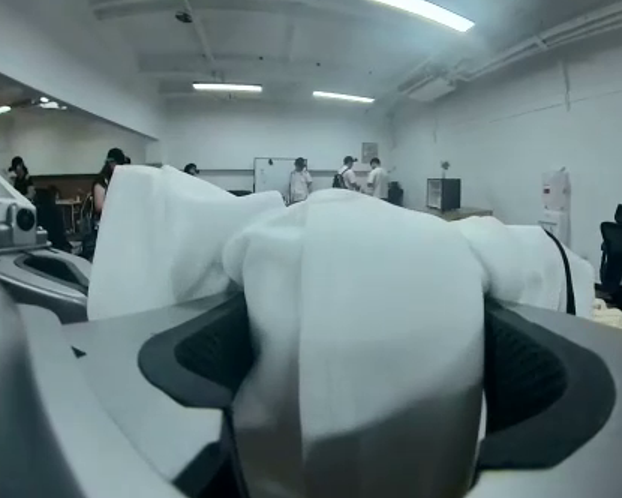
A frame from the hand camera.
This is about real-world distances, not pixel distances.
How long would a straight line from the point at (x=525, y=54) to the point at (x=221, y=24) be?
4.31 meters
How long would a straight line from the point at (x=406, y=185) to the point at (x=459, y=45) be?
3.33 meters
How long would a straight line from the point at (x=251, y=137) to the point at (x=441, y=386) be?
5.65 meters
